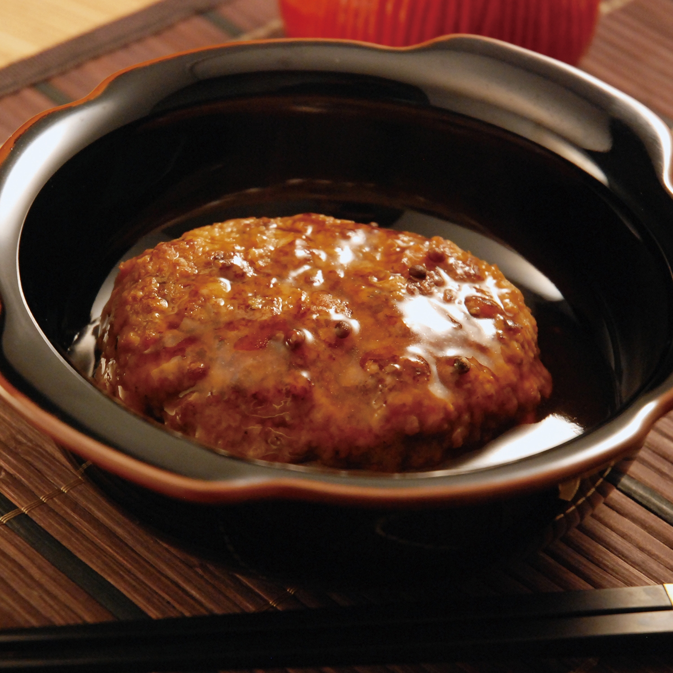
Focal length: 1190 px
Input: What size is the browned meat patty @ [320, 342] along its longest edge?
A) 10.3 cm
B) 5.2 cm
Output: A)
Input: From where this photo was taken, how far away is the browned meat patty @ [320, 342]?
A) 27.3 cm
B) 8.5 cm
C) 15.3 cm
D) 48.9 cm
Output: A)
